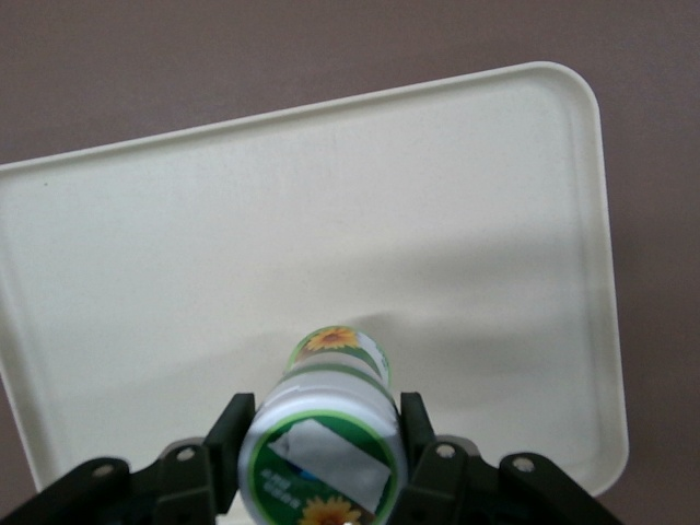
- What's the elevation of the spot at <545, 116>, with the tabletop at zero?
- 0.0 centimetres
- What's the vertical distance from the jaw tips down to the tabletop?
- 11.8 centimetres
